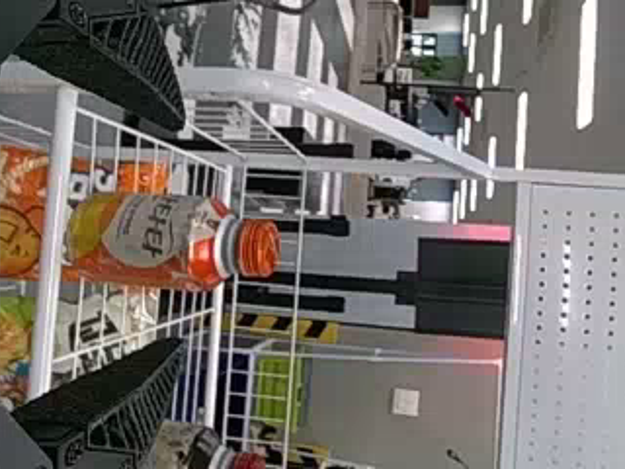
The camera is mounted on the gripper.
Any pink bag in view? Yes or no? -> No.
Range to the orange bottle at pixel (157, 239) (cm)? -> 27.1
